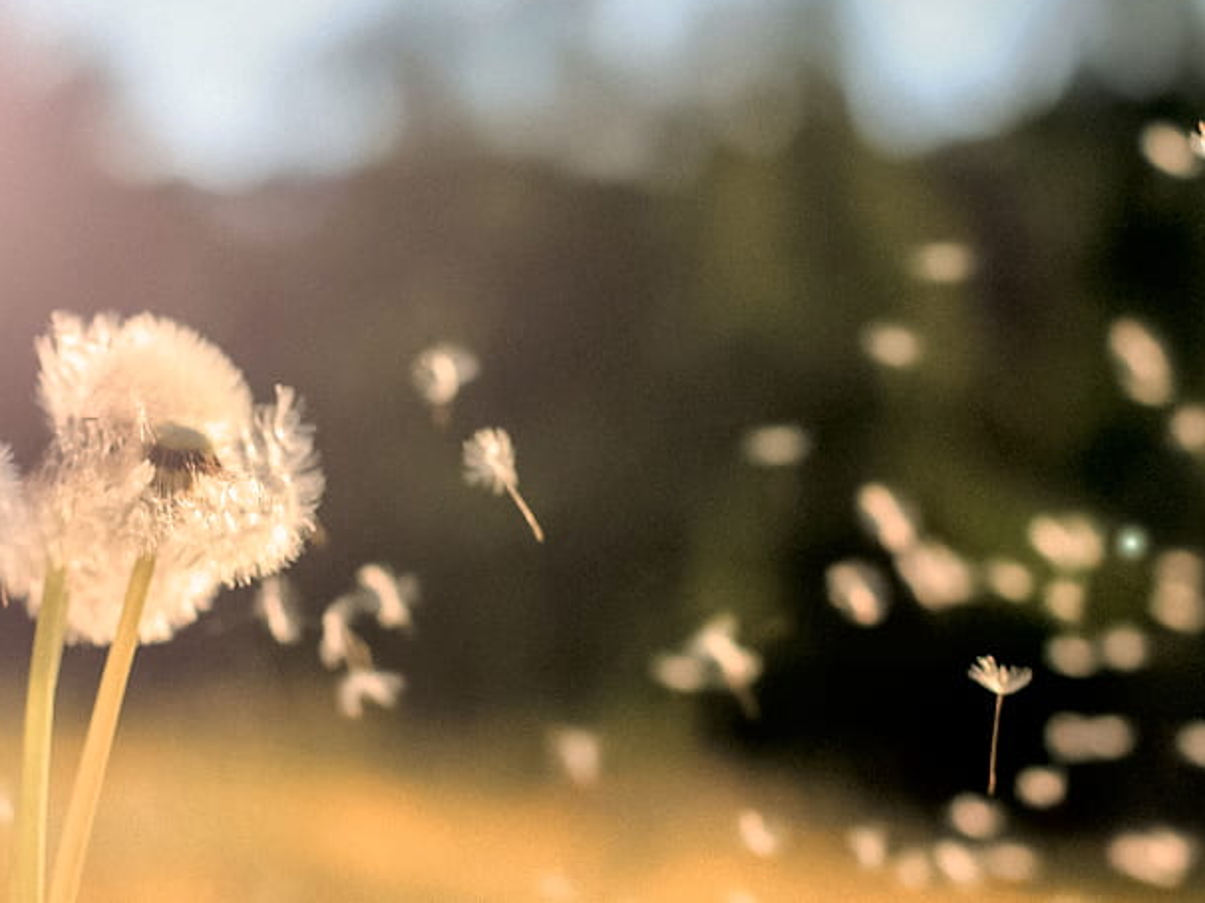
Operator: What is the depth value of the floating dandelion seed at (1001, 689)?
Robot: 29.4 centimeters.
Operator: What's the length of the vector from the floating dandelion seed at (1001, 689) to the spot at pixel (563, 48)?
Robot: 11.1 centimeters.
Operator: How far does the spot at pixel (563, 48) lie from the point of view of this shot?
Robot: 33.0 centimeters.
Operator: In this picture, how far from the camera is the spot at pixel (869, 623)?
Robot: 32.5 centimeters.
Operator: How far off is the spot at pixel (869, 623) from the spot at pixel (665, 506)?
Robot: 3.4 centimeters.
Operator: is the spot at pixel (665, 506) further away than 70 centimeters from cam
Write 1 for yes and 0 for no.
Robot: 0
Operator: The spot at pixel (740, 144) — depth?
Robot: 33.5 centimeters.
